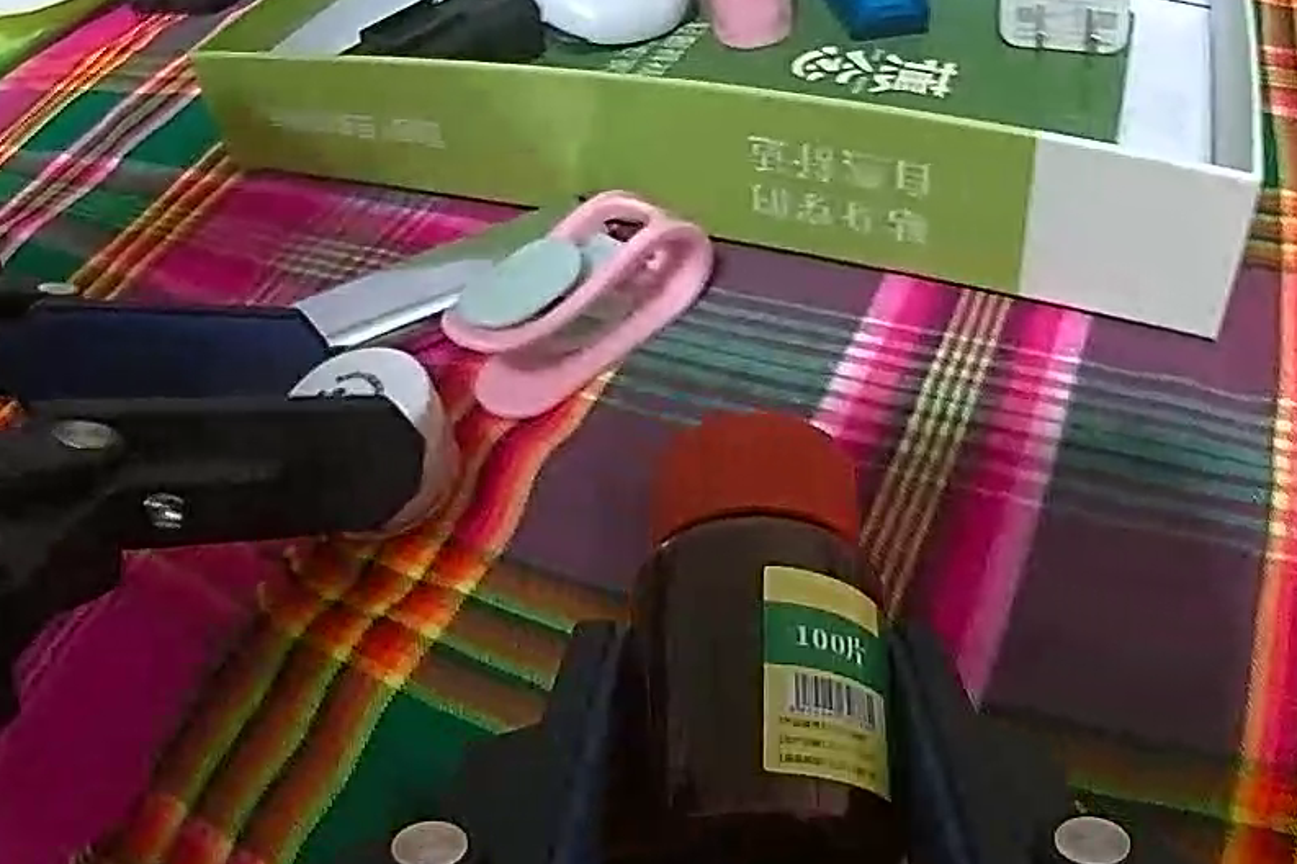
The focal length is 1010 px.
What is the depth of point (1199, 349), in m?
0.17
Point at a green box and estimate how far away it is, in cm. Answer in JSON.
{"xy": [1067, 205], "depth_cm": 15.7}
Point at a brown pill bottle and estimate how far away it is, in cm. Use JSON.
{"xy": [749, 783], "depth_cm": 8.9}
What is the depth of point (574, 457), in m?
0.16
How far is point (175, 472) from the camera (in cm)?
10.4
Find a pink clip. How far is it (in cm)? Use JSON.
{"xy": [540, 360], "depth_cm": 17.2}
